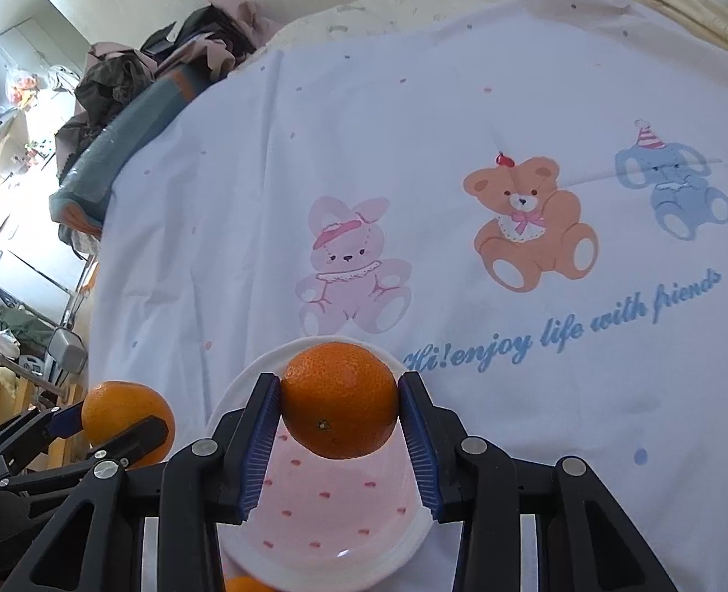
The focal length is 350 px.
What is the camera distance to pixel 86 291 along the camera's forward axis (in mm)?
1806

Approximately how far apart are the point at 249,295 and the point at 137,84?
0.644m

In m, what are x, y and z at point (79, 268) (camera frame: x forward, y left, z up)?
(1.898, 2.093, 0.201)

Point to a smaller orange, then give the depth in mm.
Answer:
(339, 398), 105 mm

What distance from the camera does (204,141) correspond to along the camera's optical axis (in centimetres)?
51.5

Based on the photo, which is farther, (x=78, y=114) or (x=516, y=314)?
(x=78, y=114)

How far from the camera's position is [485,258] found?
26.0 centimetres

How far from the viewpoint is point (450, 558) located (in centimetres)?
16.7

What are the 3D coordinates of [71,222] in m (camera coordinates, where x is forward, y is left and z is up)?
(0.371, 0.437, 0.111)

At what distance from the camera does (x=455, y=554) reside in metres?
0.167

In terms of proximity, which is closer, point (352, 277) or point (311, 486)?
point (311, 486)

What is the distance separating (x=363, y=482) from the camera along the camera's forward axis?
223mm

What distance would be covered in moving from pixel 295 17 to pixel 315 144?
108.1cm

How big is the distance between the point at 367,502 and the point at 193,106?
71.9cm

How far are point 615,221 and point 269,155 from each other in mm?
409

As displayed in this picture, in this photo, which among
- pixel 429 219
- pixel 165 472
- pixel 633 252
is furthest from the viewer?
pixel 429 219

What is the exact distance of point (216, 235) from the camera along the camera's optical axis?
0.398 metres

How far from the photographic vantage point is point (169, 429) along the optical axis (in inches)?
6.61
